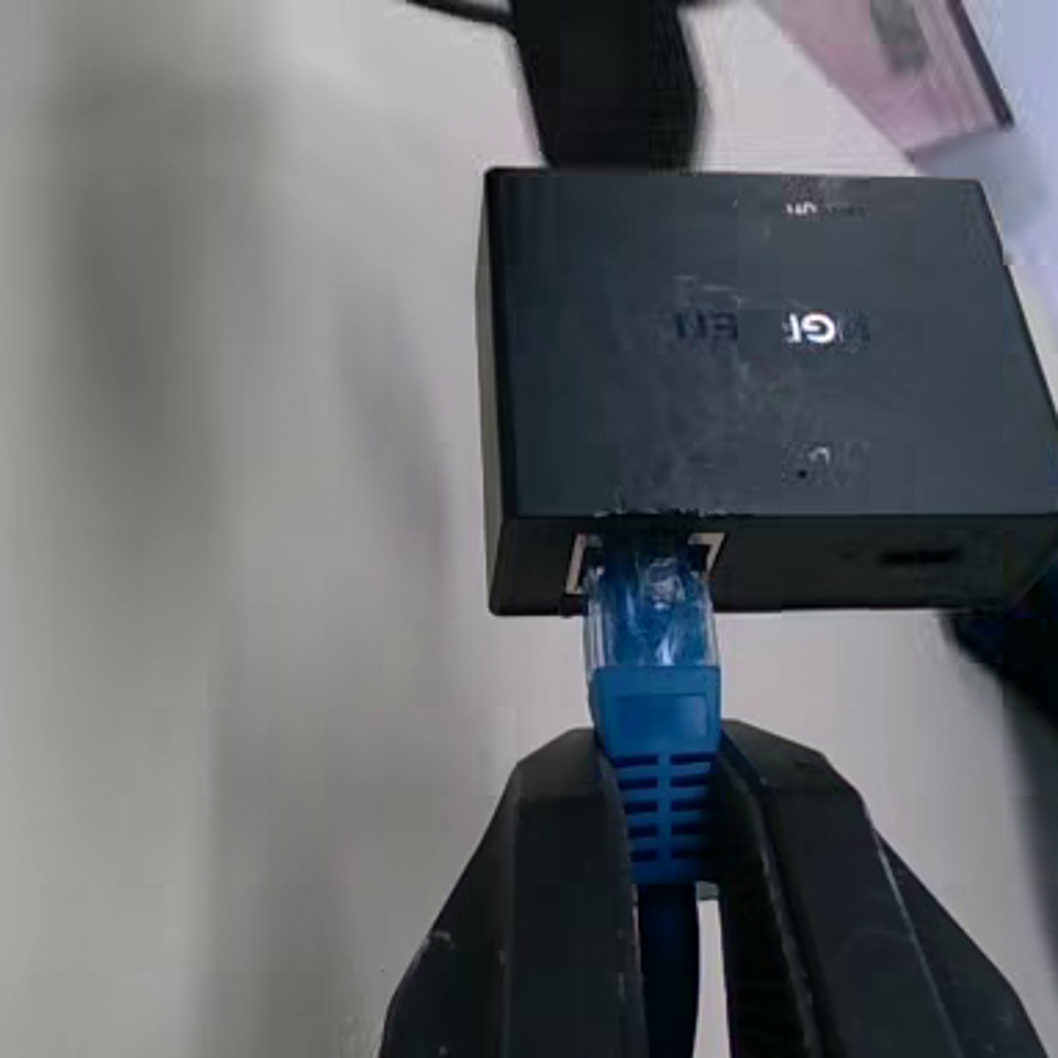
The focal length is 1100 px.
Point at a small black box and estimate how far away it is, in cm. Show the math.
Position in the image: (766, 366)
Endpoints: (485, 392), (1043, 384)
Apparent size = √((1043 − 485)² + (392 − 384)²) = 558 px
Actual size ≈ 5.3 cm
Distance from the camera = focal length × actual size / apparent size = 1100 × 5.3 / 558 = 10.4 cm
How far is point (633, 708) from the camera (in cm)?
9.2
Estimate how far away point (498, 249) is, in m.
0.102
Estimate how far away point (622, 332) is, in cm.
10.0
